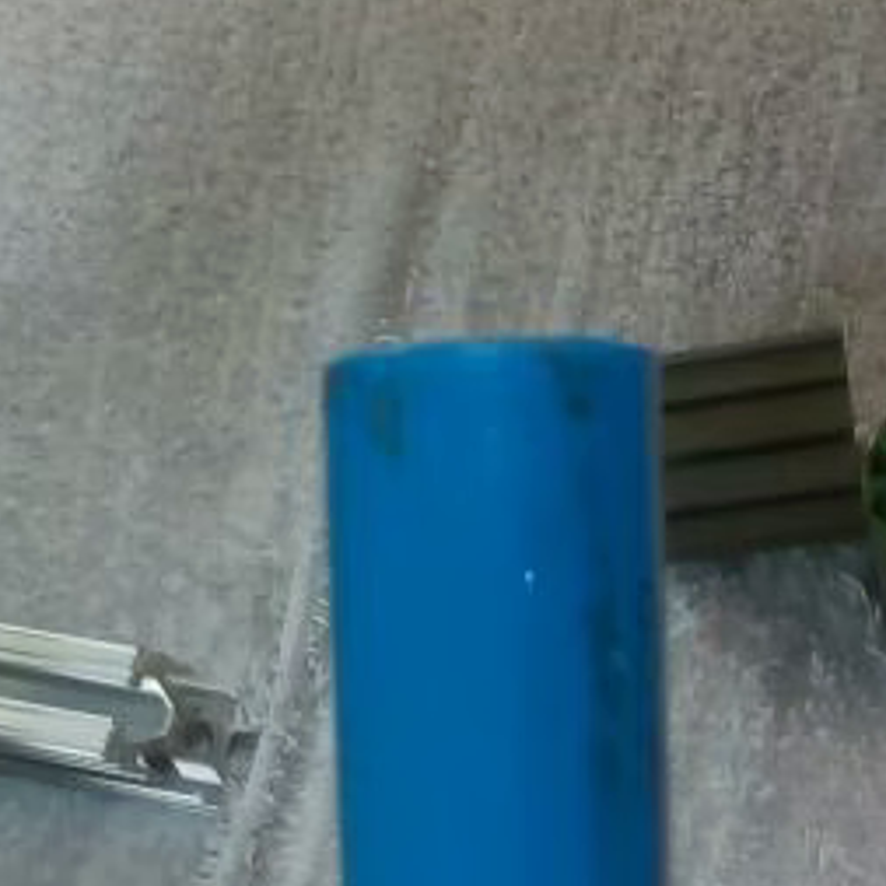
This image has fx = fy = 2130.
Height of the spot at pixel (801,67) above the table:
0.000 metres
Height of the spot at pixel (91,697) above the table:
0.019 metres
